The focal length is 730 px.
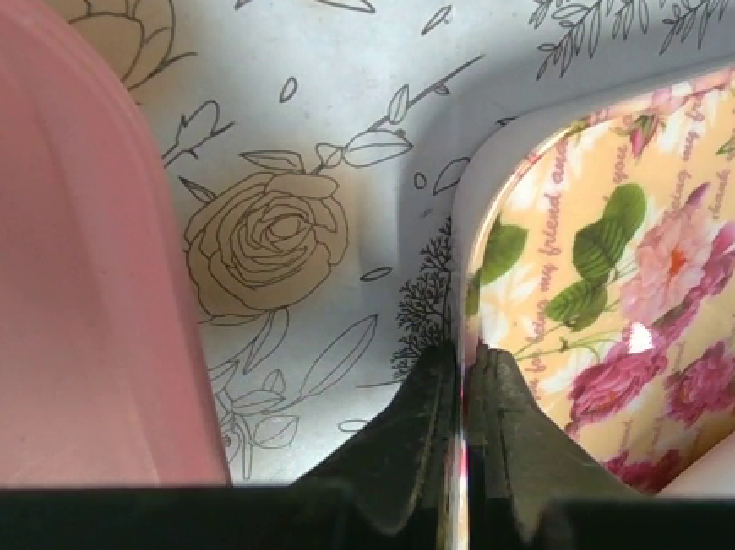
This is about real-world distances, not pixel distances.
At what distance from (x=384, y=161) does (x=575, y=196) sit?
43mm

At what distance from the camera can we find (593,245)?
0.151 metres

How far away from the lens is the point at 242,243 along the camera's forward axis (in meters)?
0.116

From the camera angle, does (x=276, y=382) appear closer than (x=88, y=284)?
No

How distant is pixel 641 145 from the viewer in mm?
141

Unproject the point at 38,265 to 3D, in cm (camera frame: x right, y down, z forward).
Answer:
(-4.2, -0.1, 10.1)

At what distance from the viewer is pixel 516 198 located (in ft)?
0.435

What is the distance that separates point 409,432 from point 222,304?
0.041 metres

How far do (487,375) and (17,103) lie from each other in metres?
0.075

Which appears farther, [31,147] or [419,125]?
[419,125]

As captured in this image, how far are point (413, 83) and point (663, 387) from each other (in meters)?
0.132

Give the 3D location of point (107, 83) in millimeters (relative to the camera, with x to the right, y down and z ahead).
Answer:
(-30, -23, 92)

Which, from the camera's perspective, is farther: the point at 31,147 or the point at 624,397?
the point at 624,397

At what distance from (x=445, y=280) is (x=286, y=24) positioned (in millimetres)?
60

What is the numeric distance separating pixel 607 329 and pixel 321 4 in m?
0.107

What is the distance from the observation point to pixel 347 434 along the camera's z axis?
152mm

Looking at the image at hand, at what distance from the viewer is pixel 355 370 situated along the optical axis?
0.469 ft

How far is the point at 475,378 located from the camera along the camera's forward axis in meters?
0.117

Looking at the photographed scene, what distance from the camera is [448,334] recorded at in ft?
0.490

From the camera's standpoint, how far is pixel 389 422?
3.88 inches

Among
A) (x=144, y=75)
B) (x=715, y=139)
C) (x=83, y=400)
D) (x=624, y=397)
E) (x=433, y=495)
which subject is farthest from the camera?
(x=624, y=397)

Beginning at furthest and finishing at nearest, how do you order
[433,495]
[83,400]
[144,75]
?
[83,400] → [144,75] → [433,495]

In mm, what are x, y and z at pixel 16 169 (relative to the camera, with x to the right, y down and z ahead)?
(-41, -13, 93)
